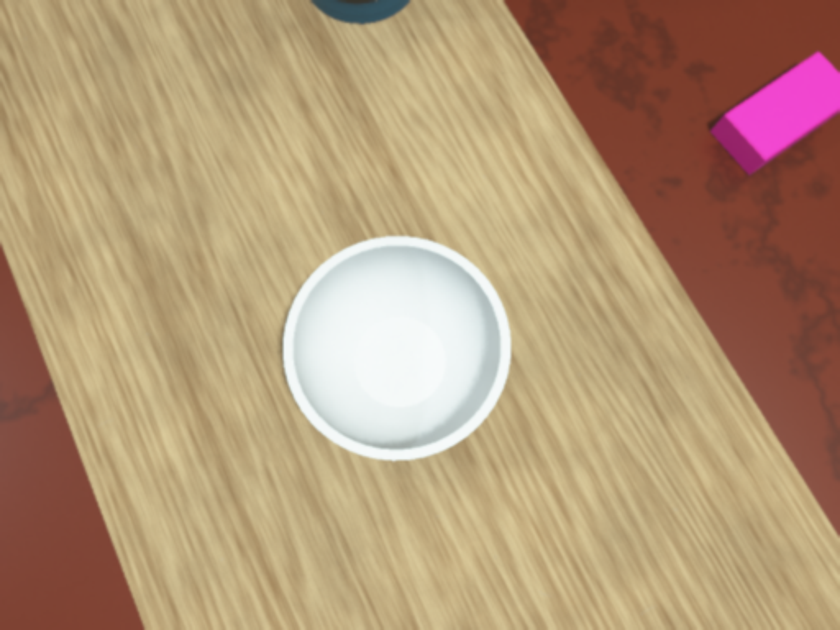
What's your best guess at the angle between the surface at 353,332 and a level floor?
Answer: Approximately 38°.
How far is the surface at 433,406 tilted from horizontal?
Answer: Approximately 40°.
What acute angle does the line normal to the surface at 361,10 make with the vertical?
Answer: Approximately 90°.
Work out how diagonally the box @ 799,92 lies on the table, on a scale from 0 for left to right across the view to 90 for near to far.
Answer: Approximately 35°.
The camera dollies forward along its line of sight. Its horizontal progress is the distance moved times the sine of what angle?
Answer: Approximately 14°.
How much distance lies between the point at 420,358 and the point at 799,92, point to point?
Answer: Approximately 21.9 cm.
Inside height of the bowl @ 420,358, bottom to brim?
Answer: Approximately 4.0 cm.
